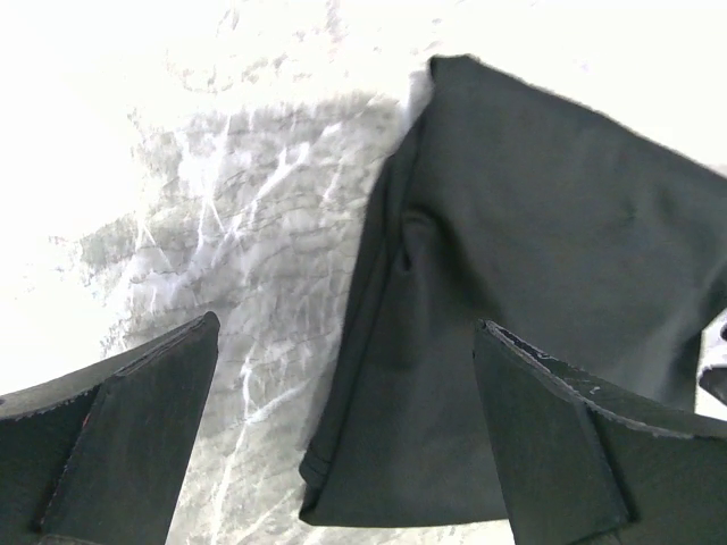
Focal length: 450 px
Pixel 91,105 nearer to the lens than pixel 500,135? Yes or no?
Yes.
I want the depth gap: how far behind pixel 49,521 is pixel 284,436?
Approximately 4.7 inches.
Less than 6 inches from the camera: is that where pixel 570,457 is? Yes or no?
Yes.
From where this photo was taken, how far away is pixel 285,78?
Approximately 6.3 inches.
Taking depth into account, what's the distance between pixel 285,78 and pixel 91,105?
Approximately 2.5 inches.
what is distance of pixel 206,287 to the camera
Approximately 6.5 inches.
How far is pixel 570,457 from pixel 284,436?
Approximately 5.5 inches.
